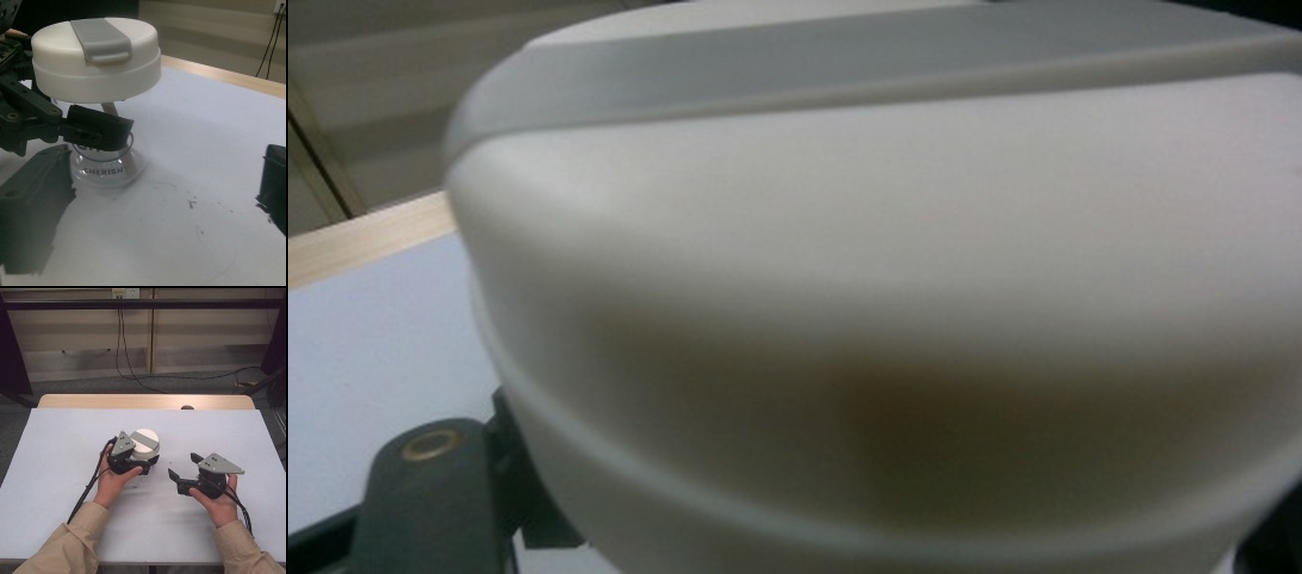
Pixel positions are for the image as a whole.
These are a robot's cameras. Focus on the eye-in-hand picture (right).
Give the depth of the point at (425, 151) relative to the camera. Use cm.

117.4 cm

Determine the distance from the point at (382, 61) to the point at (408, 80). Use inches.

2.1 in

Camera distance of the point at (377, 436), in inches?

5.9 in

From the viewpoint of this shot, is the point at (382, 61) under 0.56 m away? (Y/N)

N

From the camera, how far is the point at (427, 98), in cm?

113.8 cm

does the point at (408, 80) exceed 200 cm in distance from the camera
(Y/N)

N

